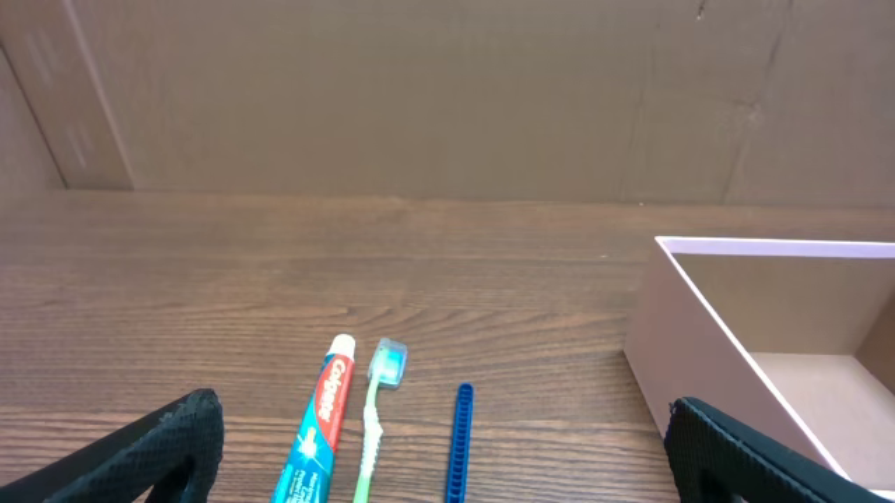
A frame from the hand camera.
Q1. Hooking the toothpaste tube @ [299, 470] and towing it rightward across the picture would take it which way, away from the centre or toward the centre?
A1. toward the centre

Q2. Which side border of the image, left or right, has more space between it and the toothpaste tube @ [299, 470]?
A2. right

